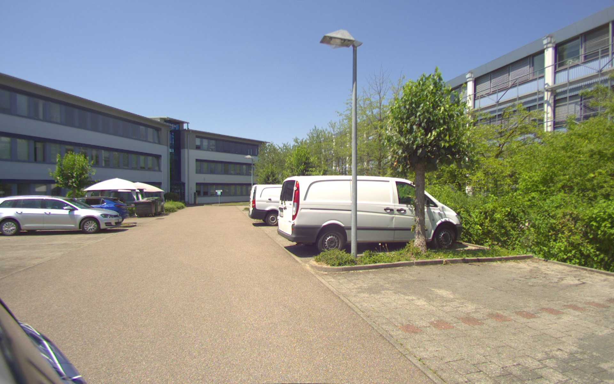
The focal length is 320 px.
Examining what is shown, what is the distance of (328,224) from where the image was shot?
7374 mm

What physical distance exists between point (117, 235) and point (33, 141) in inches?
730

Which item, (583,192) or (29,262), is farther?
(583,192)

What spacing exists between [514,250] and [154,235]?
38.6ft

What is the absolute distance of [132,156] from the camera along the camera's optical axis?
113 ft

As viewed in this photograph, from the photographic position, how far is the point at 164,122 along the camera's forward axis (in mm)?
40700

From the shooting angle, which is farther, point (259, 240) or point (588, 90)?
point (259, 240)

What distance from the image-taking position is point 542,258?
699cm

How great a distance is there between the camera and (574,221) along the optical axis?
659 centimetres

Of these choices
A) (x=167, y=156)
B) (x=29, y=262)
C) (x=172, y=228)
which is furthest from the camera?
(x=167, y=156)

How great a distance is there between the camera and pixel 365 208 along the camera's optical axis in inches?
301

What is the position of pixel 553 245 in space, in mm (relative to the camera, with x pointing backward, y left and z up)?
(-7043, -5547, -1169)

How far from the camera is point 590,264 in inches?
254

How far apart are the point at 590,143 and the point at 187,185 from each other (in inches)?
1654

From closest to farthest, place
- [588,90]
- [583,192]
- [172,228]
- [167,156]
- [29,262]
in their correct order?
[588,90] < [29,262] < [583,192] < [172,228] < [167,156]

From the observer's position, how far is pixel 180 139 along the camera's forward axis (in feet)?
142

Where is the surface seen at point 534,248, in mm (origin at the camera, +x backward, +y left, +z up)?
(-7207, -5241, -1268)

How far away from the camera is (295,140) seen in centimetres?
3610

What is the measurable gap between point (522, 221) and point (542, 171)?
157 centimetres

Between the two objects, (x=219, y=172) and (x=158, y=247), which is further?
(x=219, y=172)

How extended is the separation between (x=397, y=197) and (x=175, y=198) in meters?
34.4

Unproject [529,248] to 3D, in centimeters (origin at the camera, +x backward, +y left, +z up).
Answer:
(-745, -530, -131)

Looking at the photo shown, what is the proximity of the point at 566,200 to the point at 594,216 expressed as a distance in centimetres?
100
